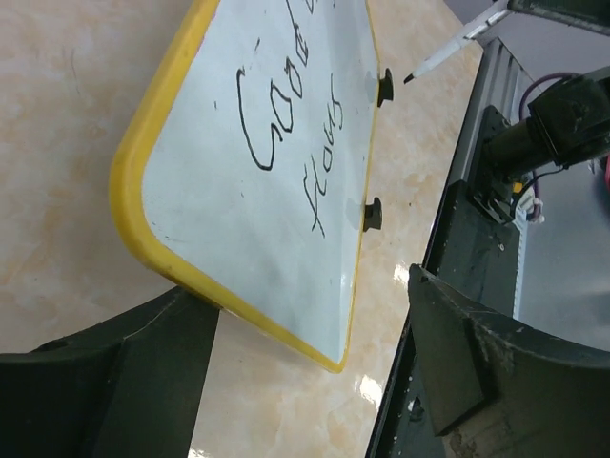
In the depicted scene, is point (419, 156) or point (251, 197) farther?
point (419, 156)

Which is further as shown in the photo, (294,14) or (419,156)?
(419,156)

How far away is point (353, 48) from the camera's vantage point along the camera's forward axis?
266 mm

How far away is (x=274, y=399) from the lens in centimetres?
23.6

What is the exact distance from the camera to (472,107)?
0.534 meters

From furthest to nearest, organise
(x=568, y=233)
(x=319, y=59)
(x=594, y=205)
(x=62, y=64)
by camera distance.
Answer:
(x=594, y=205)
(x=568, y=233)
(x=62, y=64)
(x=319, y=59)

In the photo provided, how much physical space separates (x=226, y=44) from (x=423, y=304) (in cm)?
10.8

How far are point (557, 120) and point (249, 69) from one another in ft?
1.360

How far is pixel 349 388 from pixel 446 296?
0.185 m

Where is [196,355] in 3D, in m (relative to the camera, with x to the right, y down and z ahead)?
(-0.036, 0.040, 0.117)

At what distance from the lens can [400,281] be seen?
1.097ft

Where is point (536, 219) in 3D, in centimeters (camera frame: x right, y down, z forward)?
(31.4, -1.3, 51.2)

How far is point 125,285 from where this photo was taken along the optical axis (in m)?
0.210

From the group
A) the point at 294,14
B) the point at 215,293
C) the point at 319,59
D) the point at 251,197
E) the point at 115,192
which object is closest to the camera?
the point at 115,192

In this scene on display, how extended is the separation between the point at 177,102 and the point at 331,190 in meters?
0.135

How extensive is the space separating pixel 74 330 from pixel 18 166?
3.70 inches

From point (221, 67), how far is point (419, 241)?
0.960ft

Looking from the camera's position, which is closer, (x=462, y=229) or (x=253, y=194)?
(x=253, y=194)

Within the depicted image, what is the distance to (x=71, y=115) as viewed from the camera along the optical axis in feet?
0.728

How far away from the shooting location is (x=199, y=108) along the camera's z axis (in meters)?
0.106

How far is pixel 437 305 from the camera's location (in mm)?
114

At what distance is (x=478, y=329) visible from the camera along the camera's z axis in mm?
88

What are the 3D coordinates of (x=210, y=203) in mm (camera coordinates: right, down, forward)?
(-30, -8, 111)
